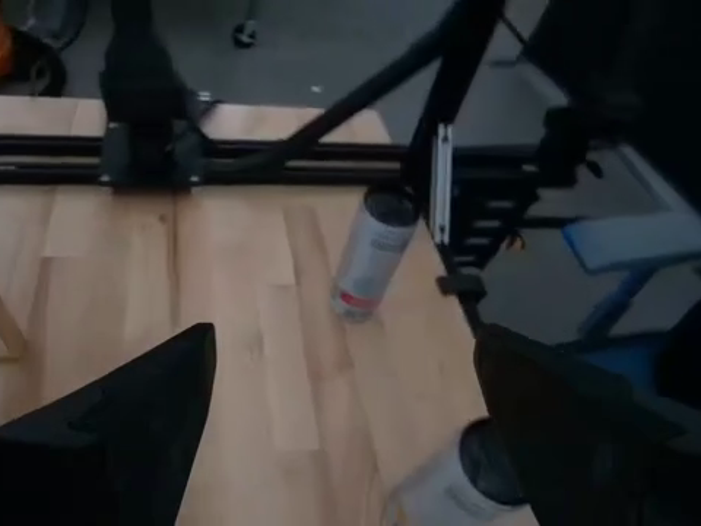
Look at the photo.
width across the white canned beverage at 386,216 (cm): 5.1
